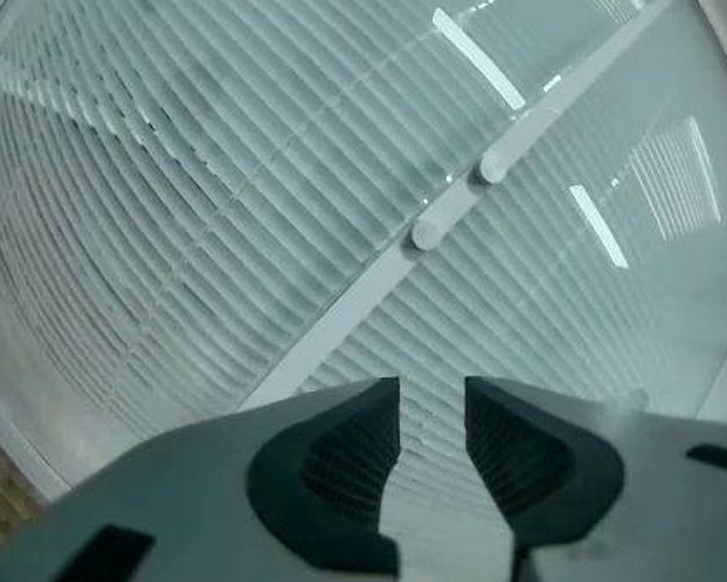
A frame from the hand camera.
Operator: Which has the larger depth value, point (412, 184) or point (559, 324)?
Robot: point (559, 324)
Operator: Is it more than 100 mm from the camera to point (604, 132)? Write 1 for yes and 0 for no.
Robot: 1
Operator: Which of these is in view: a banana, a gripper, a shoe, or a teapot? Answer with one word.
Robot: Gripper
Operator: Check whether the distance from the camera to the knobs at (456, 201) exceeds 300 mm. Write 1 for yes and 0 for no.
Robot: 0
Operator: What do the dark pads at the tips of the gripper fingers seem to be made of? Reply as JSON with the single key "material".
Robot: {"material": "rubber"}
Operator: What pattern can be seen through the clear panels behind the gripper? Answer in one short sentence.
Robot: There are rows of parallel pale slats or ridges.
